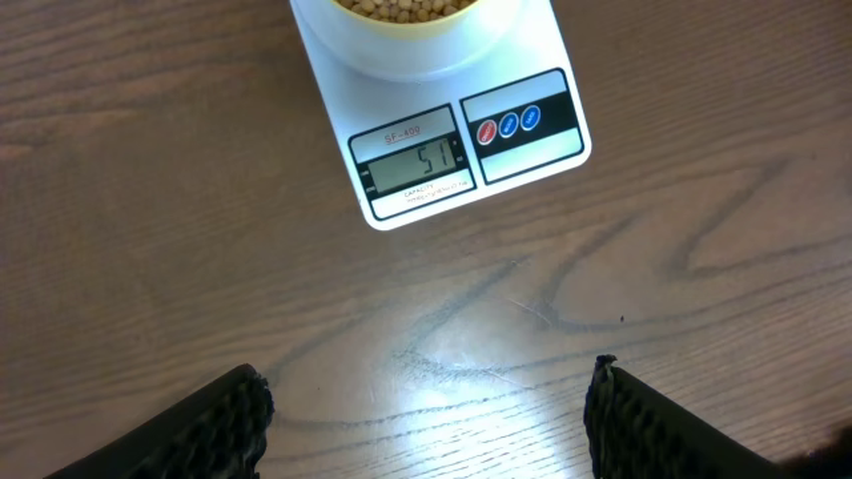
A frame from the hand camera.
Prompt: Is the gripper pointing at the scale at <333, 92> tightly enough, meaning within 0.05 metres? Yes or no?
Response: no

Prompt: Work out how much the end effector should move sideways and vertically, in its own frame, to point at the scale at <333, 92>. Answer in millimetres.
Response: left 59 millimetres, then up 38 millimetres

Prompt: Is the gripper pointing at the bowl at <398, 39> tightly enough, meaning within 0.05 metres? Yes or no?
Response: no

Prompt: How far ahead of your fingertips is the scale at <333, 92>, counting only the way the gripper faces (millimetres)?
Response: 204 millimetres

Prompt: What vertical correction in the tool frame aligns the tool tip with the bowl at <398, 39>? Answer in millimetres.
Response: up 68 millimetres

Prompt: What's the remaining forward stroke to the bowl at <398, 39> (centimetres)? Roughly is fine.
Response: 18 centimetres

